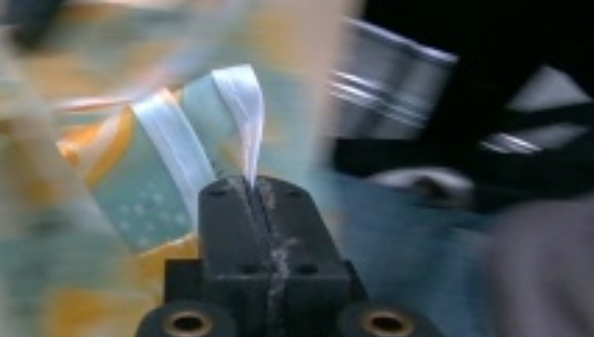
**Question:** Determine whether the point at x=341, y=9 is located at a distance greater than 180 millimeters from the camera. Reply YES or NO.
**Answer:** YES.

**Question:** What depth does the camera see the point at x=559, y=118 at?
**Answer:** 524 millimeters.

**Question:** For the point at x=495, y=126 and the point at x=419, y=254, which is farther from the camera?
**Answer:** The point at x=495, y=126.

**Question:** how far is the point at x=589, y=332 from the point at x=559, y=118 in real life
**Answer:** 265 millimeters.

